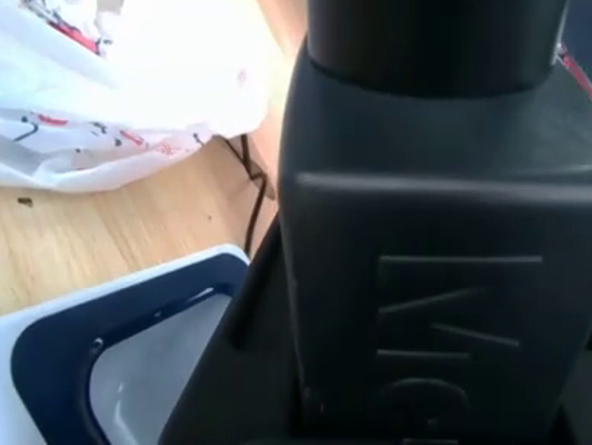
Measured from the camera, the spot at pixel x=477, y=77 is 55 mm away.
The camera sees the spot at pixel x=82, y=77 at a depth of 210 mm.
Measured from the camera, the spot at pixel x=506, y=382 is 63 mm away.
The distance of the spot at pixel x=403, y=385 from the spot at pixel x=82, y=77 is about 192 mm.
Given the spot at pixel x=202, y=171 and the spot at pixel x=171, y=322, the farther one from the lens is the spot at pixel x=202, y=171.
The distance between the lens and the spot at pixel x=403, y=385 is 65 mm.
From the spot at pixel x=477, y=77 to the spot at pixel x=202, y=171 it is 333 mm.
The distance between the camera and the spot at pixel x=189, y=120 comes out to 259 mm.
